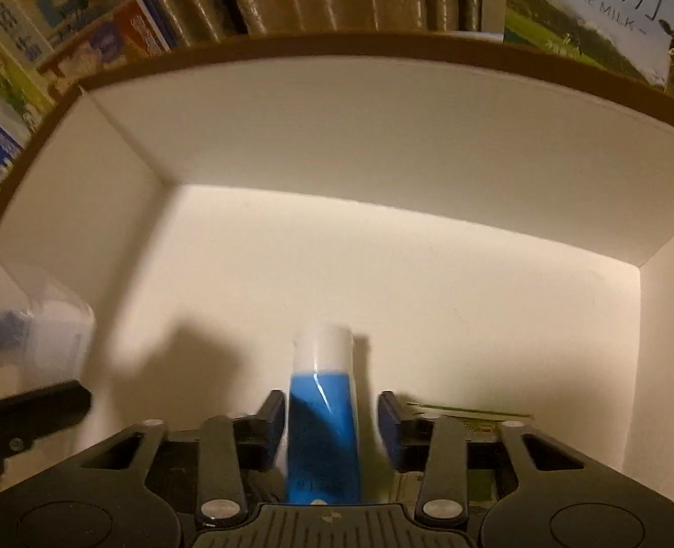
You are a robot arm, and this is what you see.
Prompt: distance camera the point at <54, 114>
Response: That's 16.2 cm.

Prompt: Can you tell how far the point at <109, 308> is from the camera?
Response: About 22.8 cm.

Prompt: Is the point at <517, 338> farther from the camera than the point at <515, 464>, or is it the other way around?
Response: the point at <517, 338>

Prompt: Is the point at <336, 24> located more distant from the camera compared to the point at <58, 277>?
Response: yes

